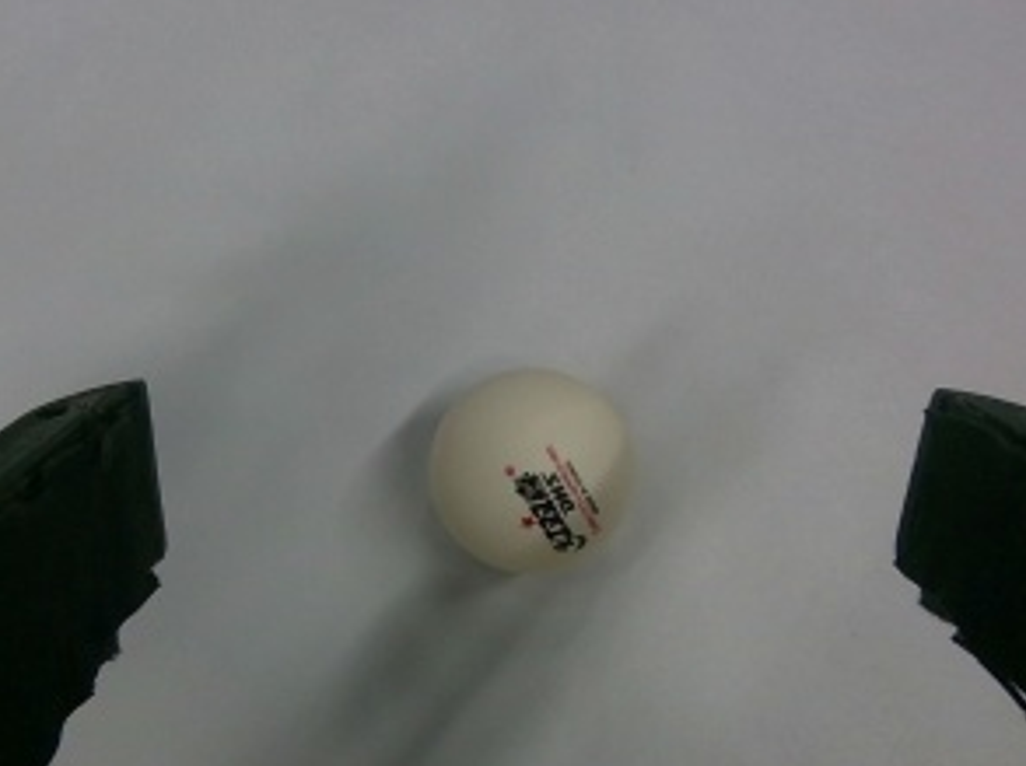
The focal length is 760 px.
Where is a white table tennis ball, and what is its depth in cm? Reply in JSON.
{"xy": [534, 452], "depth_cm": 13.1}
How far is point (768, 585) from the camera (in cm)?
16.4
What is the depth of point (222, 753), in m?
0.149
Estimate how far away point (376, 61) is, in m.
0.197
